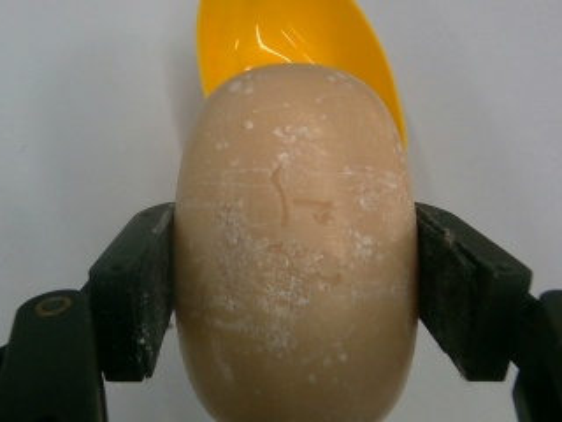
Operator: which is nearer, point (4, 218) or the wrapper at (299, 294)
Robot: Wrapper not visible.
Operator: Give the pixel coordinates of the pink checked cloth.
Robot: Not in this picture.
Operator: From this vantage point, how far off is point (153, 88)? Use inches.
Robot: 7.6
Operator: What's the as-the-crow-flies distance from point (253, 101) to point (92, 306)? Use inches.
Robot: 2.0
Operator: At what distance from the camera does the pale beige egg at (295, 238) appear? Use inches.
Robot: 2.9
